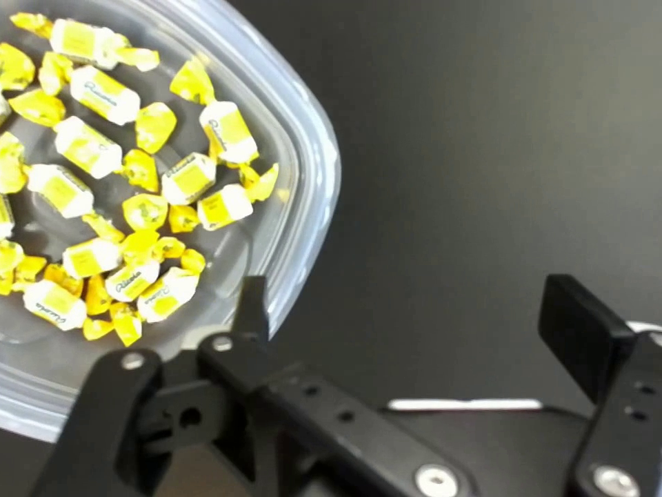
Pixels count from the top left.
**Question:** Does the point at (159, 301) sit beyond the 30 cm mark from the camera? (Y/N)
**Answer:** N

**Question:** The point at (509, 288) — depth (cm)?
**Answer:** 26.0 cm

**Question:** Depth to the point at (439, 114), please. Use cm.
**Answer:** 23.2 cm

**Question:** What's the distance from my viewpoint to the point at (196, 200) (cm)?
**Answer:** 22.4 cm

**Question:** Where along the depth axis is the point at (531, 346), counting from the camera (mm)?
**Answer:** 271 mm

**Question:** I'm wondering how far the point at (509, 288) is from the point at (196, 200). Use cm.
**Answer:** 16.1 cm

